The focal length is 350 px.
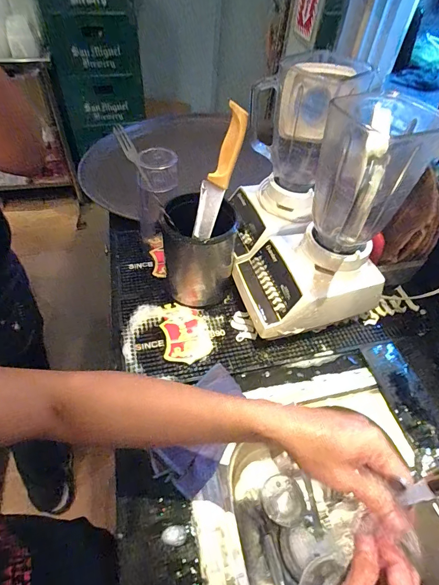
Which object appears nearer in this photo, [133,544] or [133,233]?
[133,544]

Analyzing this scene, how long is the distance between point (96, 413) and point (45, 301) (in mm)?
1932

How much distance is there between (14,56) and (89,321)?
1.606 m

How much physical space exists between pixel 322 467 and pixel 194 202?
1.447ft

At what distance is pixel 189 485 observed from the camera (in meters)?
0.466

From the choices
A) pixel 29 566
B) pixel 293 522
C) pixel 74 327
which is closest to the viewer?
pixel 29 566

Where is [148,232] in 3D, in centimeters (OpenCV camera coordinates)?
(-15.8, -13.4, 76.0)

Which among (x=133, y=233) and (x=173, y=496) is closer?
(x=173, y=496)

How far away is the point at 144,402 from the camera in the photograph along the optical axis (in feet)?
1.118

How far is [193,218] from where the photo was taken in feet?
2.005

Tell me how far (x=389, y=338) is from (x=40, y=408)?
22.34 inches

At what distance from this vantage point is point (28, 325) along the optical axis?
70.9 cm

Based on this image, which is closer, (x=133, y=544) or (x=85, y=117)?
(x=133, y=544)

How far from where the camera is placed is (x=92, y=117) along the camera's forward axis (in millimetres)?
2215

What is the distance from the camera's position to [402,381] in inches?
22.87

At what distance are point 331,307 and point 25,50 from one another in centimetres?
229.0

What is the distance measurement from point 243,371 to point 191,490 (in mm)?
188

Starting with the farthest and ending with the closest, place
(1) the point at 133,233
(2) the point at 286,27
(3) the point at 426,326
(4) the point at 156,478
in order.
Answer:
(2) the point at 286,27, (1) the point at 133,233, (3) the point at 426,326, (4) the point at 156,478

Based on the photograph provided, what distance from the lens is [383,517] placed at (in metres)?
0.314

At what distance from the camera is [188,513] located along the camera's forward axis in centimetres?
45.0

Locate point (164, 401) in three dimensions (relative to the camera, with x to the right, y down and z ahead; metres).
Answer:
(-0.055, 0.107, 0.345)

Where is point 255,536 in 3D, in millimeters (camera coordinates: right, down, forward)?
(55, 380, 557)

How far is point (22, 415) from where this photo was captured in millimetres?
304
